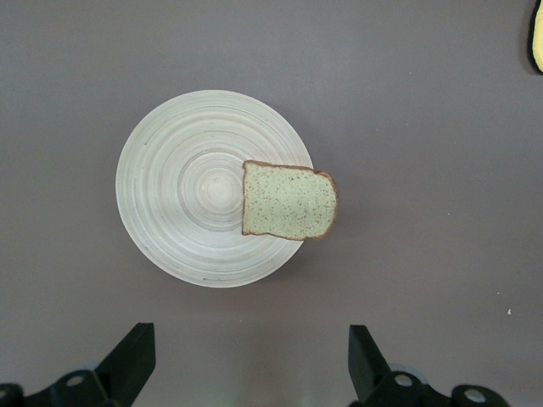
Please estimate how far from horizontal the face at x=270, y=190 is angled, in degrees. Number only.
18
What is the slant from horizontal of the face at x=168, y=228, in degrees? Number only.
18
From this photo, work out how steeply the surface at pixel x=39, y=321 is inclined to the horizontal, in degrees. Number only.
0
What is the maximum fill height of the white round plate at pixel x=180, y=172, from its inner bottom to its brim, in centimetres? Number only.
2.9
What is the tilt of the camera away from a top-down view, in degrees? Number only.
12
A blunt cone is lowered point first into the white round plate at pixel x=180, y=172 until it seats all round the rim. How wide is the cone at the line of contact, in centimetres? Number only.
27.5
